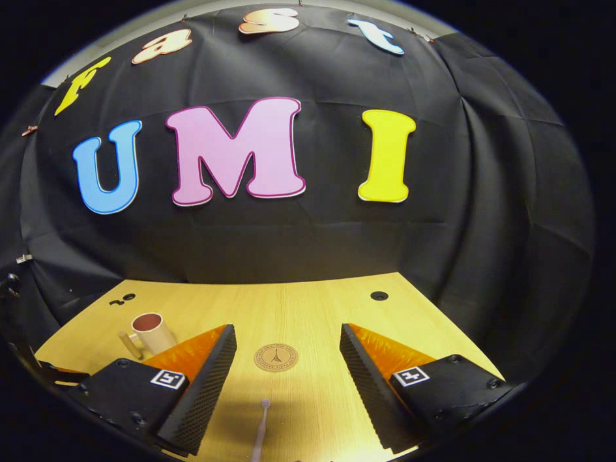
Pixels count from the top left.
- in the picture how much farther away the surface at (264,286) is than the coaster near (276,357)
[A] 184 mm
[B] 292 mm
- [B] 292 mm
- in the picture how much farther away the surface at (128,298) is than the cup near (150,331)
[A] 197 mm
[B] 93 mm
- [A] 197 mm
- in the picture how much farther away the surface at (407,189) is than the surface at (189,115)
[A] 109 mm
[B] 176 mm
- [B] 176 mm
- From where this photo was taken, how far away is the surface at (128,329)?
[A] 334 mm
[B] 171 mm
- [A] 334 mm
- Depth of the surface at (378,159) from the viewer?
[A] 338 mm
[B] 129 mm
[C] 209 mm
[D] 548 mm
- [D] 548 mm
